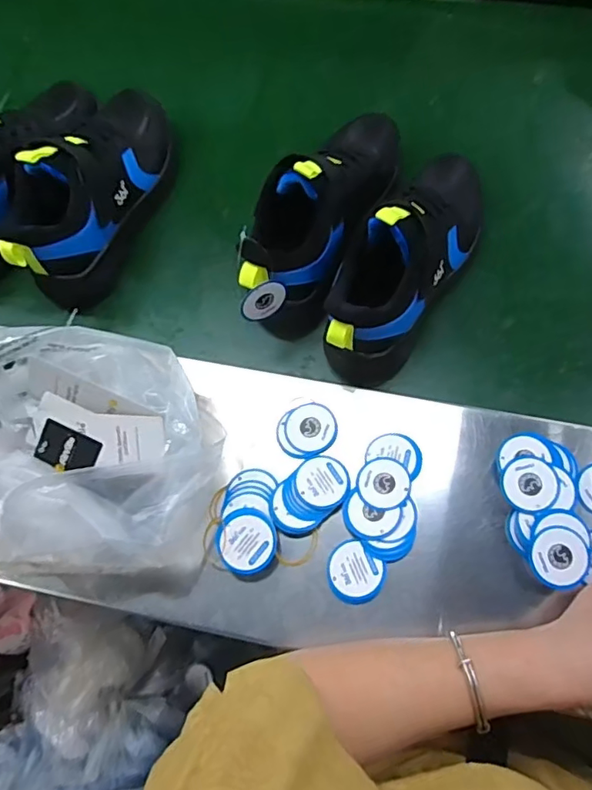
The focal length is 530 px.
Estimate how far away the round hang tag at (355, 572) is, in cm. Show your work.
Opposite edges: (355, 540), (355, 605)
True span across the view ≈ 5.5 cm
Apparent span = 605 − 540 = 65 px
Distance = focal length × true span / apparent span = 530 × 5.5 / 65 = 44.8 cm
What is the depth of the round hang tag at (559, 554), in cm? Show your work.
Opposite edges: (560, 524), (560, 591)
True span across the view ≈ 5.5 cm
Apparent span = 591 − 524 = 67 px
Distance = focal length × true span / apparent span = 530 × 5.5 / 67 = 43.5 cm
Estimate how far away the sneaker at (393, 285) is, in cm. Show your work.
Opposite edges: (467, 159), (333, 373)
True span across the view ≈ 24.2 cm
Apparent span = √((467 − 333)² + (373 − 159)²) = 252 px
Distance = focal length × true span / apparent span = 530 × 24.2 / 252 = 50.9 cm
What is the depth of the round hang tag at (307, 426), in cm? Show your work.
Opposite edges: (277, 429), (337, 429)
True span across the view ≈ 5.6 cm
Apparent span = 337 − 277 = 60 px
Distance = focal length × true span / apparent span = 530 × 5.6 / 60 = 49.5 cm
